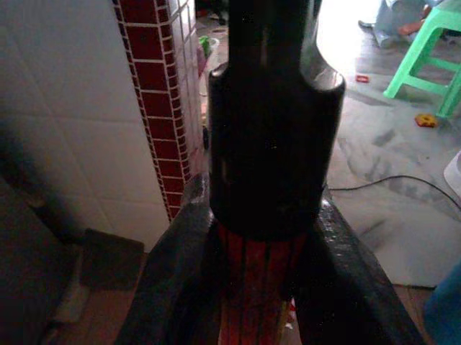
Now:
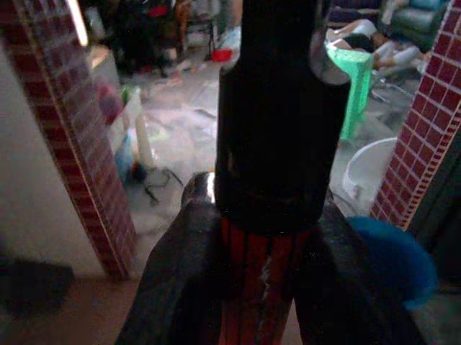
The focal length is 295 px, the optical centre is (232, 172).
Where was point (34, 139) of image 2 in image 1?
[132, 106]
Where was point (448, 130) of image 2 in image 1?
out of view
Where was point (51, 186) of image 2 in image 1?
[140, 162]
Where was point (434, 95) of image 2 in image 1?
out of view
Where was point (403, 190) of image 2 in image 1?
out of view
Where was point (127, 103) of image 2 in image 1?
[209, 57]
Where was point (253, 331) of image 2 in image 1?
on the gripper
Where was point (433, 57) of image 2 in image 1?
out of view
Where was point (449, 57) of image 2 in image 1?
out of view
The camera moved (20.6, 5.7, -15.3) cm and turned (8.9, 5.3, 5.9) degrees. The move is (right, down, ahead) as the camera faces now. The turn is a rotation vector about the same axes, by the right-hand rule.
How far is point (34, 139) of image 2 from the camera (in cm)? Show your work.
Match in image 1: (132, 106)
Lens distortion: small
With the camera's turn undone = (132, 106) rotated by (-8.9, -5.3, -5.9) degrees = (99, 163)
Disparity in x = 99 - 34 = 65 px
Pixels from centre = 99 - 232 = -133 px
Depth = (focal length · move right - pixels from centre · move ahead) / disparity = (295 · 20.6 - (-133) · (-15.3)) / 65 = (6077 - 2034.9) / 65 = 4042.1 / 65 = 62.2 cm
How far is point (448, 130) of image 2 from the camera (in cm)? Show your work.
Match in image 1: out of view, so can't triangulate
Depth by eye ≈ 68.6 cm
